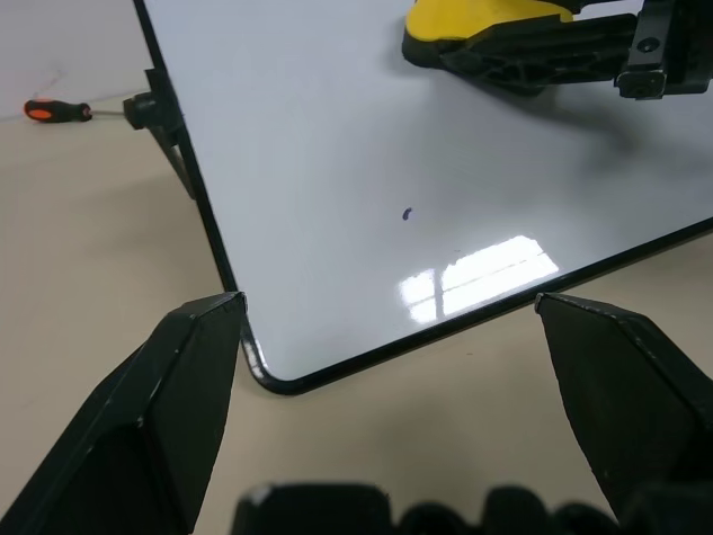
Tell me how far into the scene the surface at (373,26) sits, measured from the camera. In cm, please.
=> 21.2
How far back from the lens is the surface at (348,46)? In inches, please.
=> 8.1
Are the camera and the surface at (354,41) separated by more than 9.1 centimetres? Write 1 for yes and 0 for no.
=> 1
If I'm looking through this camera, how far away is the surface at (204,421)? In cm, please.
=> 7.6
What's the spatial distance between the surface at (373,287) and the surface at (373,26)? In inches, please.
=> 5.1
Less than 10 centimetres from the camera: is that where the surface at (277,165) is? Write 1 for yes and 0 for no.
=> 0
